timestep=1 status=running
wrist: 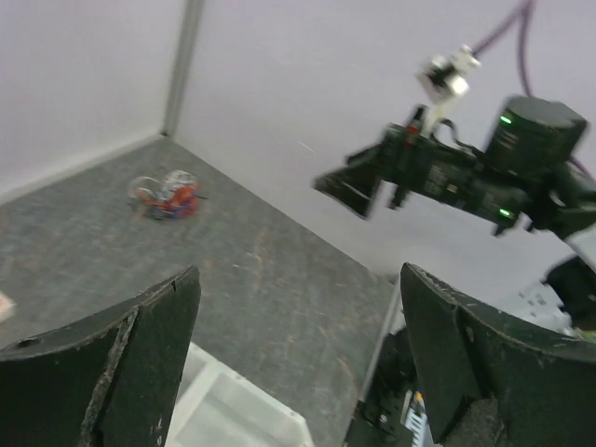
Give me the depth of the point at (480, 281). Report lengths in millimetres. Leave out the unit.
860
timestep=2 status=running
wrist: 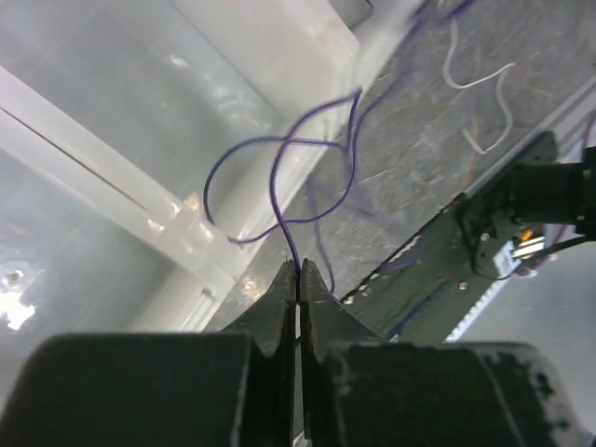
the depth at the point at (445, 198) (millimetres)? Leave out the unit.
353
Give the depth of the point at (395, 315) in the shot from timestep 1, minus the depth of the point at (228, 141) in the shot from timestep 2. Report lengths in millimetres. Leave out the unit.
583
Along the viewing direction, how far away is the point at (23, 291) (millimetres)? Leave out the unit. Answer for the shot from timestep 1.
536
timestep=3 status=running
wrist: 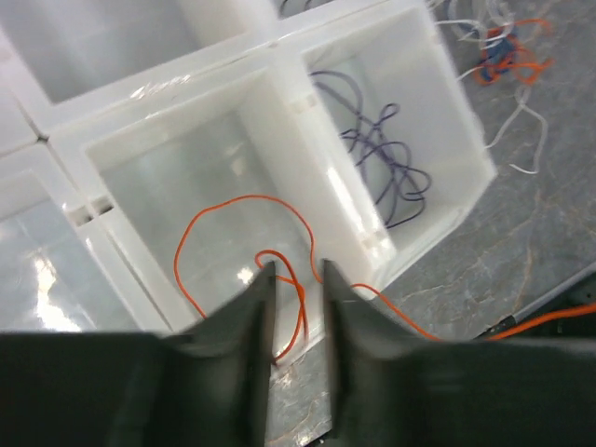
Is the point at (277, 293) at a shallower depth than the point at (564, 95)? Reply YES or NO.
YES
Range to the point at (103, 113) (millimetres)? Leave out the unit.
160
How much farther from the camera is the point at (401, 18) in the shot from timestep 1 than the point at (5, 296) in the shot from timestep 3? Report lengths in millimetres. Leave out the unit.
458
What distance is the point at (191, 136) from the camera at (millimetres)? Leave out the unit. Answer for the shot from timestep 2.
221
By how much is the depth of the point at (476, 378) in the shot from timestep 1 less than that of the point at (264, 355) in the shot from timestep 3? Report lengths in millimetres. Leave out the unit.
27
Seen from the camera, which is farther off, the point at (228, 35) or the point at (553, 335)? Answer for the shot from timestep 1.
point at (228, 35)
